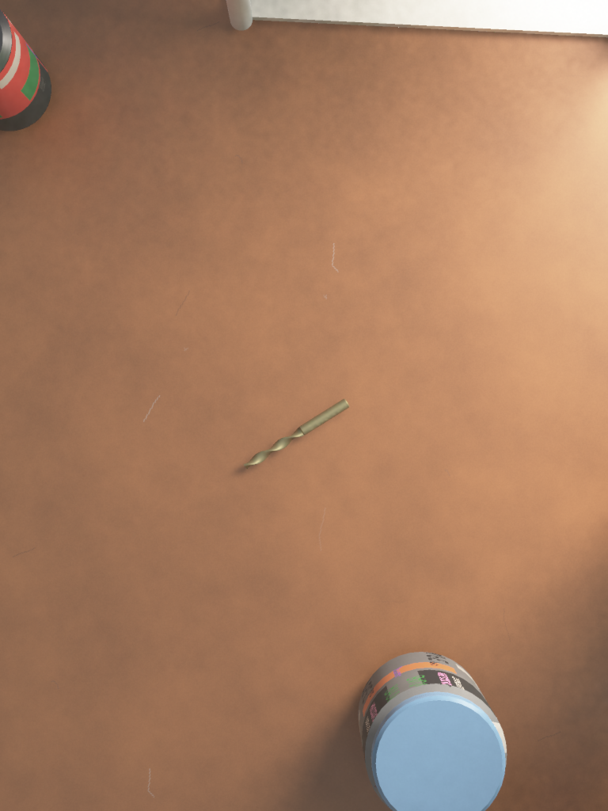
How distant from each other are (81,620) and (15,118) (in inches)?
12.39

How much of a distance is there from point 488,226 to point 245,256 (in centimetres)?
15.5

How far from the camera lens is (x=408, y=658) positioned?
2.990 ft

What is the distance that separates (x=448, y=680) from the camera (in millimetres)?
838

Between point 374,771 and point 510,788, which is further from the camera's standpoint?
point 510,788

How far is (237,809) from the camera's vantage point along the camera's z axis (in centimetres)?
93.5

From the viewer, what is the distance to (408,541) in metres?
0.934

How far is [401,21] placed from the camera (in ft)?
3.035

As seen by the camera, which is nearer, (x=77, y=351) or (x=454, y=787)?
(x=454, y=787)

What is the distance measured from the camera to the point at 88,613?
0.934 m

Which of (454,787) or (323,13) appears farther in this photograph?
(323,13)

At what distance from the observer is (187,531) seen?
0.934 metres

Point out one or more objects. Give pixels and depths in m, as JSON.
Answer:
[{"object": "jar", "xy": [430, 736], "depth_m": 0.805}]

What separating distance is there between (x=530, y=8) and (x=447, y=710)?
0.437 m

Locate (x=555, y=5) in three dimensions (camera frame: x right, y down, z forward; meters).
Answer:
(0.158, -0.251, 0.925)

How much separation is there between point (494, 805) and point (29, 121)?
52.0cm

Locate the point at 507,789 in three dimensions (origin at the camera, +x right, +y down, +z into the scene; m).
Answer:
(0.129, 0.243, 0.935)

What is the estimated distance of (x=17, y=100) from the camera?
86.5 cm
